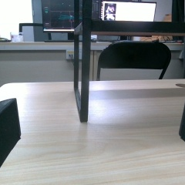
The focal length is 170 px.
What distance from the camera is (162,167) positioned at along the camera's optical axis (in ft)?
0.81

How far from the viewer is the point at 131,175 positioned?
23.1cm

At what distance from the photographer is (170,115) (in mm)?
430

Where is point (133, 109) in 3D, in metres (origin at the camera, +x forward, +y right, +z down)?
(0.462, 0.111, 0.047)

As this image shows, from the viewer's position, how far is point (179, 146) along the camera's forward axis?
0.989 feet

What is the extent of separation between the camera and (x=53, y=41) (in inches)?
62.43

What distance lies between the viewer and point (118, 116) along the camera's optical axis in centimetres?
41.6

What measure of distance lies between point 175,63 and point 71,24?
1150mm

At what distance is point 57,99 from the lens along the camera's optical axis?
52.0cm

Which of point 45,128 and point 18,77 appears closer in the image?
point 45,128

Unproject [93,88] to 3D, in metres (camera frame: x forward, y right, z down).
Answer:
(0.653, 0.003, -0.016)

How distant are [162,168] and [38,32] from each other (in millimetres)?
2391

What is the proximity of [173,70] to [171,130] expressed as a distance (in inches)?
61.77

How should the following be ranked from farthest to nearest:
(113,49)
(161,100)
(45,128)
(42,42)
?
(42,42) → (113,49) → (161,100) → (45,128)

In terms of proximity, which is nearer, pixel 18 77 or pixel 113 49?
pixel 113 49

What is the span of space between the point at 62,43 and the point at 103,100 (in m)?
1.10

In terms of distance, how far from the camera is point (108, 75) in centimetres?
154.9
